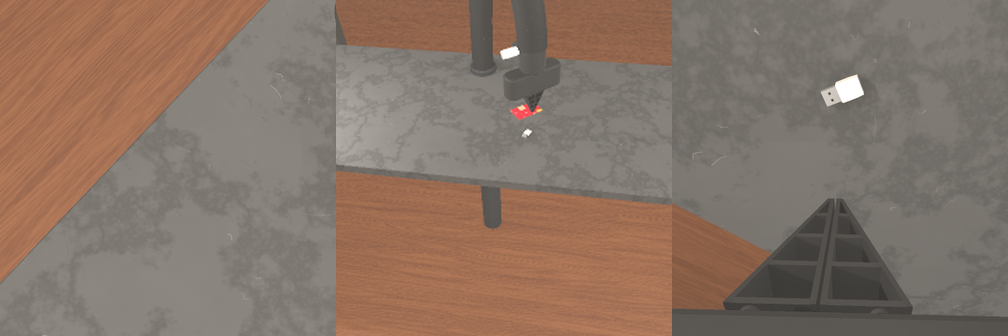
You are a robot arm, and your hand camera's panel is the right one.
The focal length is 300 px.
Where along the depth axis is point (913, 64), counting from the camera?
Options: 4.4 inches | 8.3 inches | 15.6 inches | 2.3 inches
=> 8.3 inches
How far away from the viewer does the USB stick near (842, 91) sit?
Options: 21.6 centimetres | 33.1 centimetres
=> 21.6 centimetres
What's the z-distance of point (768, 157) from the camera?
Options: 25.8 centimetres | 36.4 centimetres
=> 25.8 centimetres
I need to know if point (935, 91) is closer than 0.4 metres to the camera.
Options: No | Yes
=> Yes
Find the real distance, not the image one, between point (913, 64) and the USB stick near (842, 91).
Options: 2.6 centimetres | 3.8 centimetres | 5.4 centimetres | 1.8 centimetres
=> 5.4 centimetres
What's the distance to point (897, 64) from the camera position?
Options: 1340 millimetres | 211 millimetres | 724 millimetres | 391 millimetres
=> 211 millimetres
